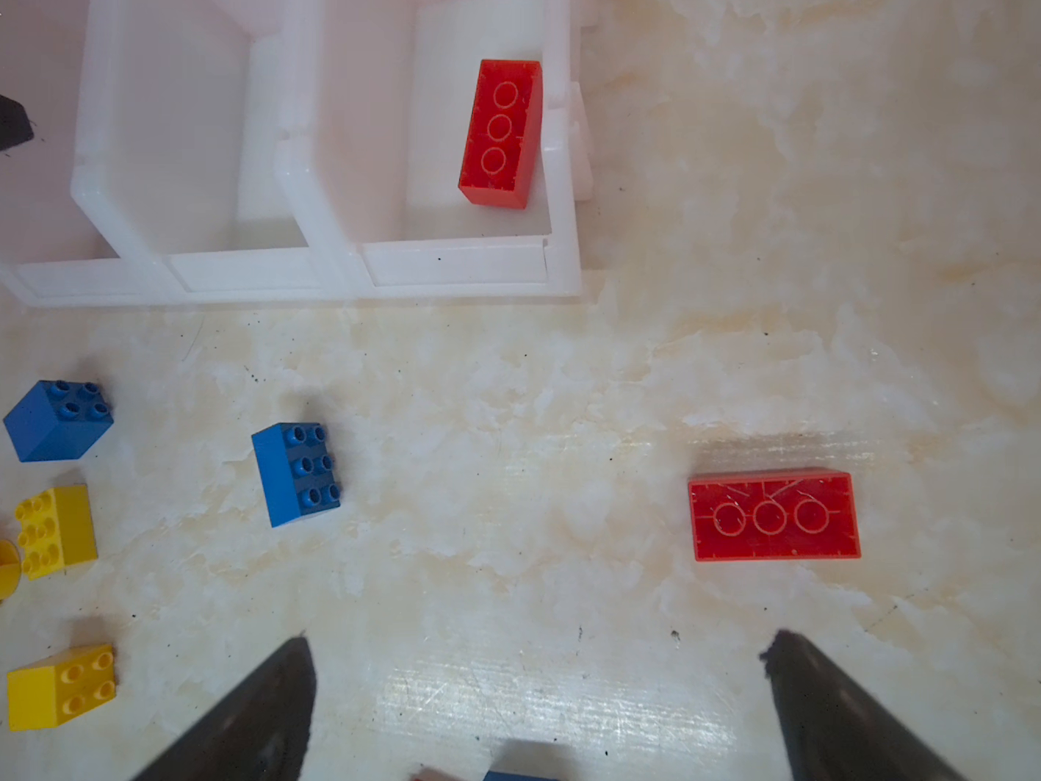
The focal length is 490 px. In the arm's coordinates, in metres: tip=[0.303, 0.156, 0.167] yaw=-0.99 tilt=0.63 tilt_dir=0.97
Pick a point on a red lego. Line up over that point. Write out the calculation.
Red lego: at (782, 513)
Going straight down, the gripper lands at: (619, 528)
Gap right in the picture ≈ 0.070 m
Gap up in the picture ≈ 0.012 m
Picture right, in the arm's axes = (cos(yaw), sin(yaw)) = (cos(-0.99), sin(-0.99)) = (0.549, -0.836)
Picture up, in the arm's axes = (-sin(yaw), cos(yaw)) = (0.836, 0.549)
Move = gap right × picture right + gap up × picture up = 0.070 × (0.549, -0.836) + 0.012 × (0.836, 0.549) = (0.048, -0.052) m
Target = tip + move = (0.303, 0.156) + (0.048, -0.052) = (0.351, 0.104) m
Distance to move = √(0.048² + (-0.052)²) = 0.071 m
Already lined up (within 0.02 m)? 0.071 ≥ 0.02, so no
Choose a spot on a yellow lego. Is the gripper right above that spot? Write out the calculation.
Yellow lego: at (57, 688)
Going straight down, the gripper lands at: (619, 528)
Gap right in the picture ≈ -0.321 m
Gap up in the picture ≈ -0.092 m
Picture right, in the arm's axes = (cos(yaw), sin(yaw)) = (cos(-0.99), sin(-0.99)) = (0.549, -0.836)
Picture up, in the arm's axes = (-sin(yaw), cos(yaw)) = (0.836, 0.549)
Move = gap right × picture right + gap up × picture up = -0.321 × (0.549, -0.836) + (-0.092) × (0.836, 0.549) = (-0.253, 0.218) m
Target = tip + move = (0.303, 0.156) + (-0.253, 0.218) = (0.050, 0.374) m
Distance to move = √((-0.253)² + 0.218²) = 0.334 m
Lined up (within 0.02 m)? 0.334 ≥ 0.02, so no
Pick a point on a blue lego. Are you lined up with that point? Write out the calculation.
Blue lego: at (57, 422)
Going straight down, the gripper lands at: (619, 528)
Gap right in the picture ≈ -0.336 m
Gap up in the picture ≈ 0.052 m
Picture right, in the arm's axes = (cos(yaw), sin(yaw)) = (cos(-0.99), sin(-0.99)) = (0.549, -0.836)
Picture up, in the arm's axes = (-sin(yaw), cos(yaw)) = (0.836, 0.549)
Move = gap right × picture right + gap up × picture up = -0.336 × (0.549, -0.836) + 0.052 × (0.836, 0.549) = (-0.141, 0.309) m
Target = tip + move = (0.303, 0.156) + (-0.141, 0.309) = (0.162, 0.465) m
Distance to move = √((-0.141)² + 0.309²) = 0.340 m
Lined up (within 0.02 m)? 0.340 ≥ 0.02, so no
